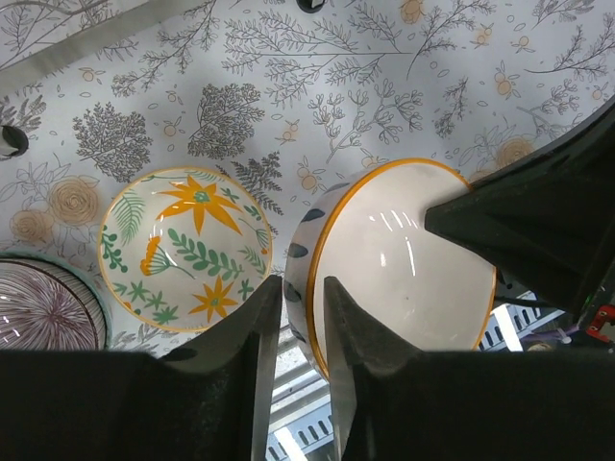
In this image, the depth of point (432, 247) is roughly 20.2 cm.
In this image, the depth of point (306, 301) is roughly 13.5 cm.
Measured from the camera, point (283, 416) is 36.1 cm away.
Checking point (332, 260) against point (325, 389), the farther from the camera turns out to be point (325, 389).
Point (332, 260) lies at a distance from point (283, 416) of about 24.2 cm.
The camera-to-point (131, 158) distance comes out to 30.4 cm.
